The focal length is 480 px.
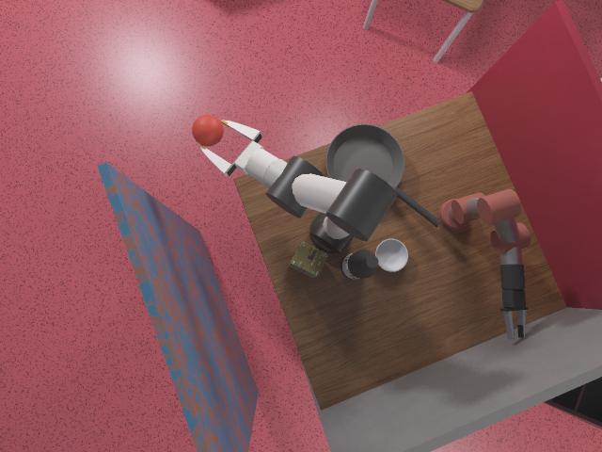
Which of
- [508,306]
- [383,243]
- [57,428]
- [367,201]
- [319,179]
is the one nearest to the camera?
[367,201]

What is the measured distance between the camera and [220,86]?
2.29m

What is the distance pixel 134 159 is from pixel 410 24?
1487 millimetres

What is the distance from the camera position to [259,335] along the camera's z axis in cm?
215.7

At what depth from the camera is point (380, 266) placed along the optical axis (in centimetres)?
143.6

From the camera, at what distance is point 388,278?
1461mm

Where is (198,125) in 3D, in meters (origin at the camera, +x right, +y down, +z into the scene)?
(-0.261, -0.254, 1.223)

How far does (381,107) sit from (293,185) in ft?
4.52

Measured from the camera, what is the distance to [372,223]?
0.94m

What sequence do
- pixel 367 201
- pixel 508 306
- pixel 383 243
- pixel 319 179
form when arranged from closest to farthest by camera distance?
pixel 367 201, pixel 319 179, pixel 508 306, pixel 383 243

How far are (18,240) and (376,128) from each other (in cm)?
168.3

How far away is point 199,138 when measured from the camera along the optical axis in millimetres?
1229

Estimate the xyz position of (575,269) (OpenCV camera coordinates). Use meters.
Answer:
(0.778, 0.124, 1.369)

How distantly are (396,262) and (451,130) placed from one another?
0.46m

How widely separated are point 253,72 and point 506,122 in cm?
128.9

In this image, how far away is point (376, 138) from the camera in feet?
4.94

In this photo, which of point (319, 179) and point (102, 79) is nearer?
point (319, 179)

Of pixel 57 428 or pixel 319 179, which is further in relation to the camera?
pixel 57 428

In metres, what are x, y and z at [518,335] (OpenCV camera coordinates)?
(0.601, 0.303, 1.333)

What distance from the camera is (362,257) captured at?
4.040 ft

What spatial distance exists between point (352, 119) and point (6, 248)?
1.68 metres

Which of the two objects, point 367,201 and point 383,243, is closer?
point 367,201

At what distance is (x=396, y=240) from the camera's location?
1448 millimetres
